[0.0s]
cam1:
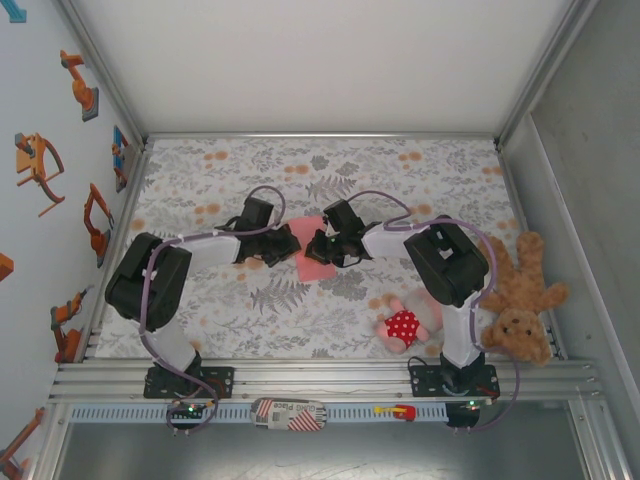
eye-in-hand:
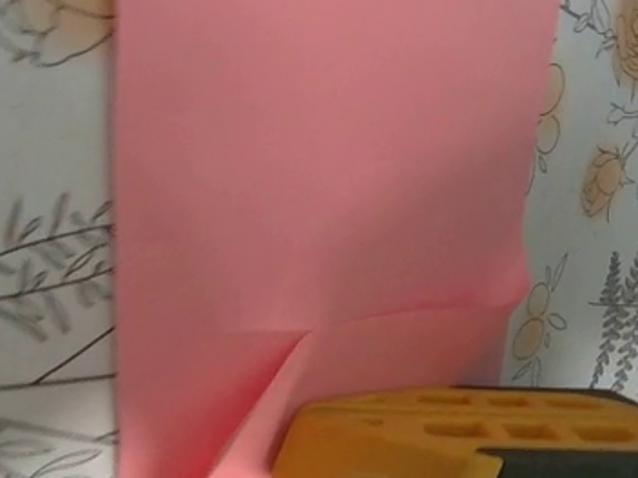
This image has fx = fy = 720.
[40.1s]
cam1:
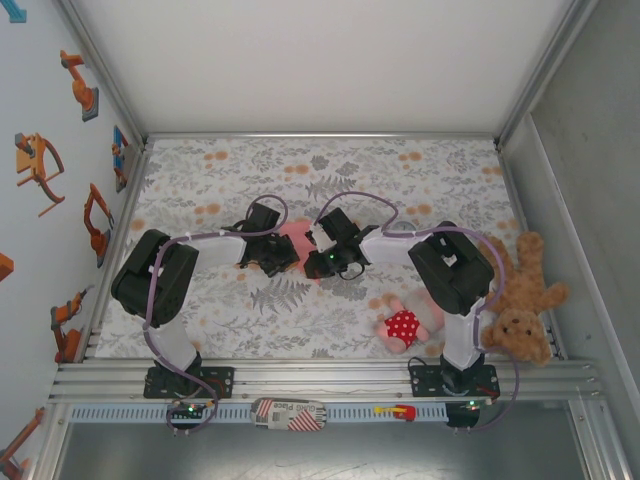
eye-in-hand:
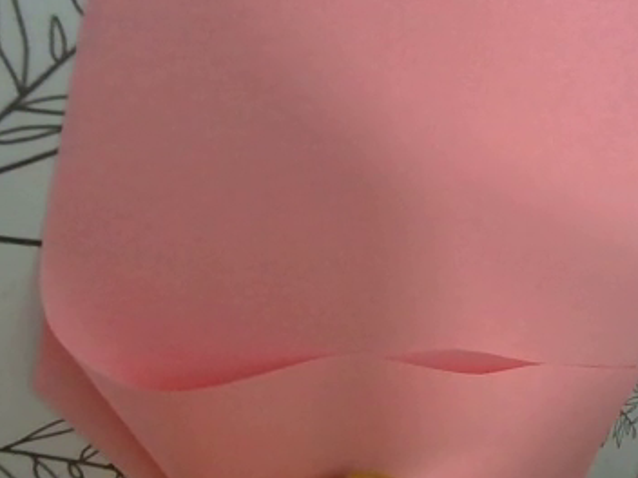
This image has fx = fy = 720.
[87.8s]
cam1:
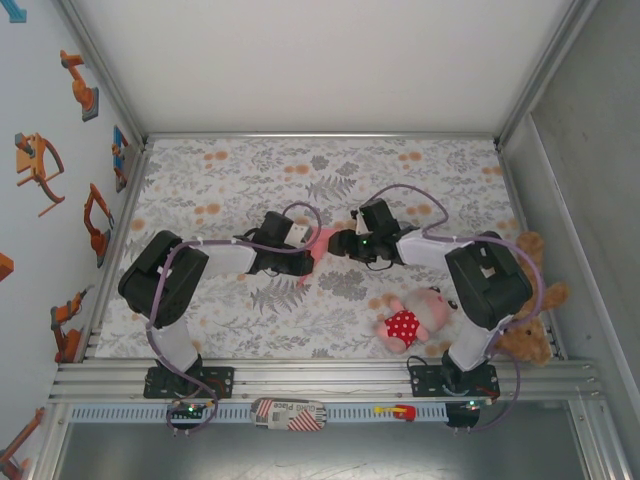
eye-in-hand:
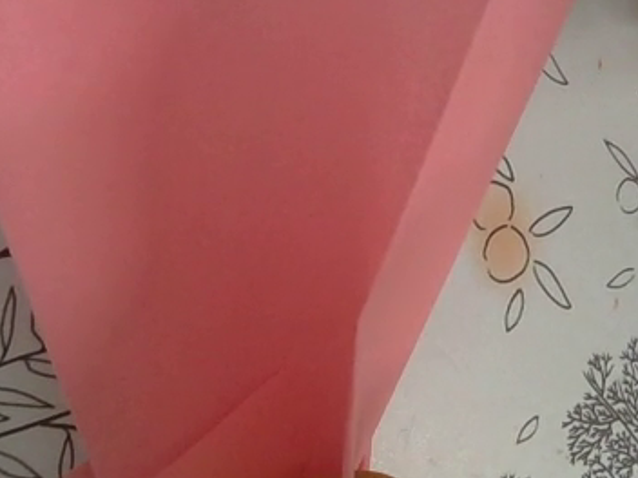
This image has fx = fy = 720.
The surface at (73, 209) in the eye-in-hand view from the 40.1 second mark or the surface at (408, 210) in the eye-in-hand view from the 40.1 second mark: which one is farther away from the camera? The surface at (408, 210) in the eye-in-hand view from the 40.1 second mark
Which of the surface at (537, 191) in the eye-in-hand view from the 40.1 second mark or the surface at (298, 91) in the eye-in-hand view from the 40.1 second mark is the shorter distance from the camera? The surface at (298, 91) in the eye-in-hand view from the 40.1 second mark
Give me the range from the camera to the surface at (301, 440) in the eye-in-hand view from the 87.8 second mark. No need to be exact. Approx. 4 inches
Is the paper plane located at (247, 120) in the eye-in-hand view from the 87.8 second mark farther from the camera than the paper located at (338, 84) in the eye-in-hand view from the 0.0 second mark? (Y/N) N
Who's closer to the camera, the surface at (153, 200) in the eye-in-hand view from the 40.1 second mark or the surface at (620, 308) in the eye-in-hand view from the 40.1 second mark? The surface at (153, 200) in the eye-in-hand view from the 40.1 second mark
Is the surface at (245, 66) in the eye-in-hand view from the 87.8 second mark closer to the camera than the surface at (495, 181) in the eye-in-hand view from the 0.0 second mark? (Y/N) Y
